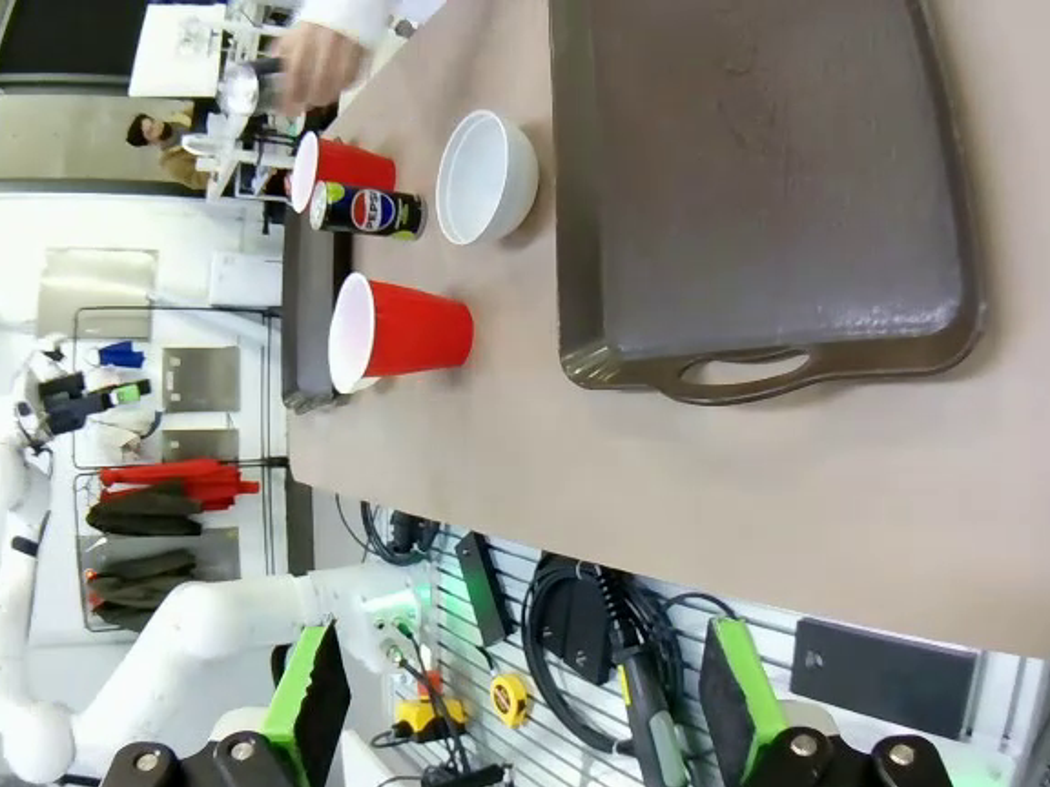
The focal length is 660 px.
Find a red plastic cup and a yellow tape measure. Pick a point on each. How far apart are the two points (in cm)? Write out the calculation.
Red plastic cup: pixel (389, 328), depth: about 54.3 cm
Yellow tape measure: pixel (507, 691), depth: about 80.8 cm
Difference across the image: about 42.1 cm
Depth difference = 80.8 - 54.3 = 26.5 cm
Straight-line distance = sqrt(difference across the image^2 + depth difference^2) = sqrt(42.1^2 + 26.5^2) = 49.7 cm
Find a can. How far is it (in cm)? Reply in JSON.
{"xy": [341, 208], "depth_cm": 62.5}
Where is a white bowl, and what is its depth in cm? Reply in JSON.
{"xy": [482, 137], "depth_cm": 52.1}
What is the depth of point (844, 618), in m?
0.301
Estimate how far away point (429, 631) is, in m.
0.999
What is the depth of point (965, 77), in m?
0.221
